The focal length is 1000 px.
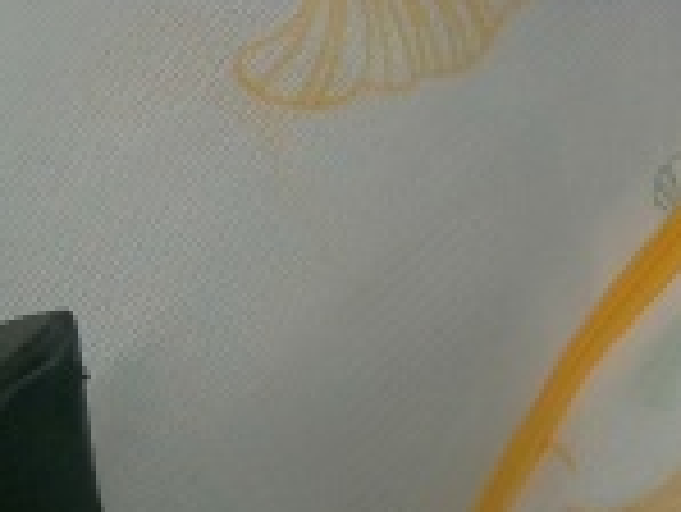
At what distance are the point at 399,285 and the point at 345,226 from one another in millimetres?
14

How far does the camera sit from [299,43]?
188 millimetres

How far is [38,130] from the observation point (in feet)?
0.57

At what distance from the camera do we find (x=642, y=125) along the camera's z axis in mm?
197

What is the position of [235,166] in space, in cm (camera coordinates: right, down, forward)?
(-1.8, -1.6, 17.9)

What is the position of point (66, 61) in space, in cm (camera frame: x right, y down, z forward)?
(-4.7, -3.4, 17.9)

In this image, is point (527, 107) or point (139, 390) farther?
point (527, 107)

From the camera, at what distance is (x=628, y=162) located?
194 mm

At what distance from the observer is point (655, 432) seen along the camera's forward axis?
0.585 feet

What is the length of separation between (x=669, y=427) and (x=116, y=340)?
0.10 meters

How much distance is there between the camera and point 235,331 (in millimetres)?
170

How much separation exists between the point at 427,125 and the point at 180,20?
49mm

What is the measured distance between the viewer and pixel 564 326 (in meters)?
0.18

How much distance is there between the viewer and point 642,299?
185 millimetres

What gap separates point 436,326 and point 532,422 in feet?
0.08

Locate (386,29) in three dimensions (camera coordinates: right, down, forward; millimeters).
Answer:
(9, -43, 192)

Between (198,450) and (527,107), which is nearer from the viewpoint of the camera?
(198,450)

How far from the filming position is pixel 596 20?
202 mm

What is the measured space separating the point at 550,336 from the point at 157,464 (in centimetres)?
7.3
